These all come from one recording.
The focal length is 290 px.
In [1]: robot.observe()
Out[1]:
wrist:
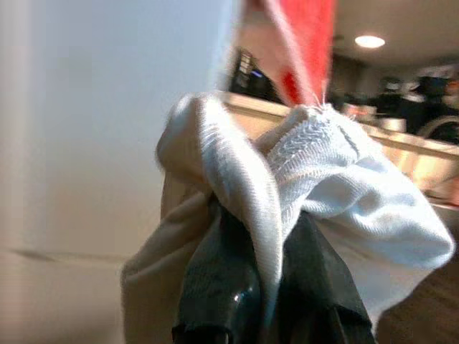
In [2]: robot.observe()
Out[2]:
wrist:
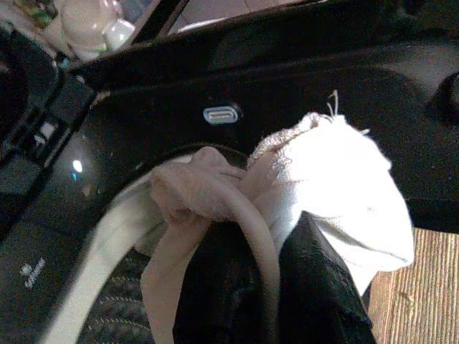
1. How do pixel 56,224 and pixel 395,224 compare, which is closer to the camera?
Pixel 395,224 is closest.
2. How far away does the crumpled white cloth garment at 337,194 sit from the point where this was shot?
8.7 cm or so.
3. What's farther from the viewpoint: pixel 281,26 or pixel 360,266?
That would be pixel 281,26.
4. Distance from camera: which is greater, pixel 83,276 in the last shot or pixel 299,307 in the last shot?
Pixel 83,276 in the last shot lies farther out.
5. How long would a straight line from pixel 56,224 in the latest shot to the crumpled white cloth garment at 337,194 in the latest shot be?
Close to 37.1 cm.
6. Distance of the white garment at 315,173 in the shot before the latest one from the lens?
Close to 7.3 cm.
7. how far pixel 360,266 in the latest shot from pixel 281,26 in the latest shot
Estimated: 15.8 cm.
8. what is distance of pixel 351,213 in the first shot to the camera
Approximately 8.4 cm.
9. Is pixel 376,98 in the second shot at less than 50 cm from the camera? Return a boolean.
True
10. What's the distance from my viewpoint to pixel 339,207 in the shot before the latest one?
It's roughly 8.0 cm from the lens.
